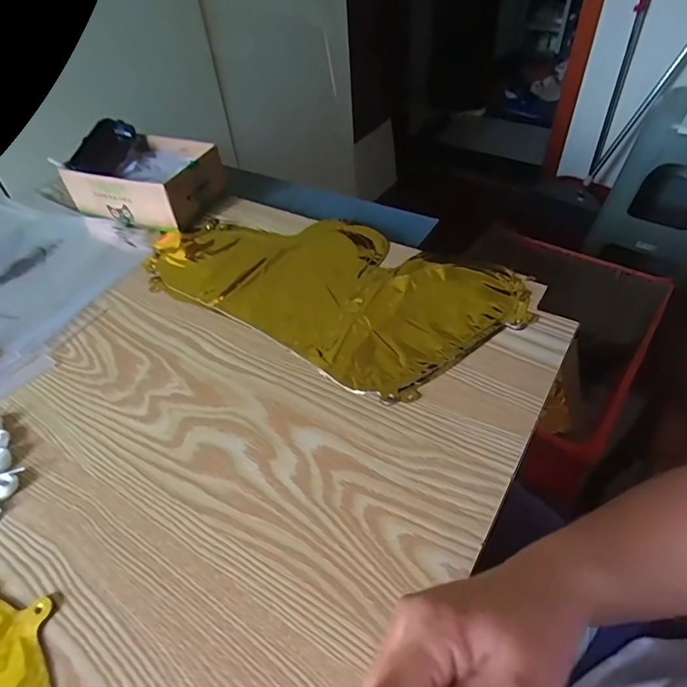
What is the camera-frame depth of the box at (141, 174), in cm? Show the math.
Edge pixels: (59, 164), (213, 202)
True size across the line of sight ~ 22.2 cm
Apparent size = sqrt((213 - 59)**2 + (202 - 164)**2) = 159 px
Focal length ~ 470 px
Depth = focal length * true size / apparent size = 470 * 22.2 / 159 = 65.6 cm
